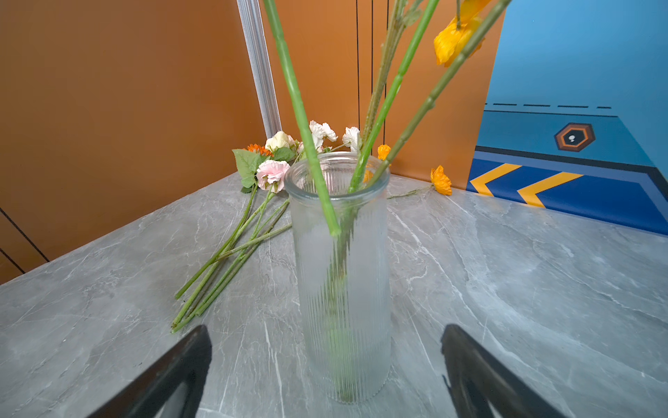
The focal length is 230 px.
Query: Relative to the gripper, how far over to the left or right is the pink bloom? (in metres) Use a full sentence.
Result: Taken left-right from the claw, the pink bloom is located 0.107 metres left.
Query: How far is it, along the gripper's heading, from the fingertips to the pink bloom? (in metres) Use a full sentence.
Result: For the fingertips to be even with the pink bloom, the arm must advance 0.410 metres.
